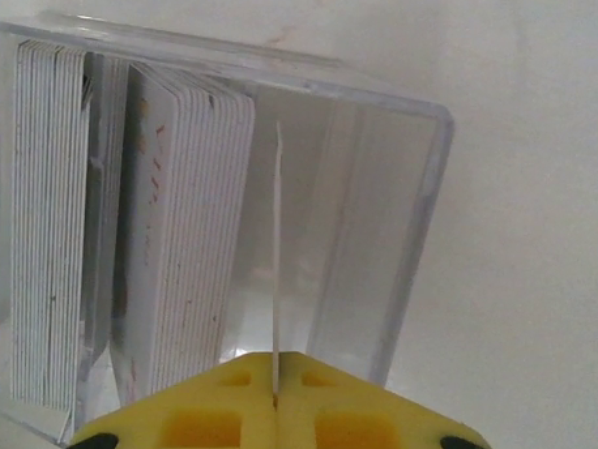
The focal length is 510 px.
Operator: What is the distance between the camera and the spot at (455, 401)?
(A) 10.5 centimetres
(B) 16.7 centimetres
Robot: B
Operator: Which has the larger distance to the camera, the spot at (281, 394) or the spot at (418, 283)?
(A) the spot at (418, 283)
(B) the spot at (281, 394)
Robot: A
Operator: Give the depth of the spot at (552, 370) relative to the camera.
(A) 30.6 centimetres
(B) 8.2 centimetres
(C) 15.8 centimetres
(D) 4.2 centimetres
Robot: C
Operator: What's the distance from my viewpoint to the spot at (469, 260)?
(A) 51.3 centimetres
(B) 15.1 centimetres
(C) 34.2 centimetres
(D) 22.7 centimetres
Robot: B
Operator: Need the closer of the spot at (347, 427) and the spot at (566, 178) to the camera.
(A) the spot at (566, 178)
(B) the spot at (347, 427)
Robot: B
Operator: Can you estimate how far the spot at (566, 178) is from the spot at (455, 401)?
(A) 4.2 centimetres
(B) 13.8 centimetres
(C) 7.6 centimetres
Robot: C
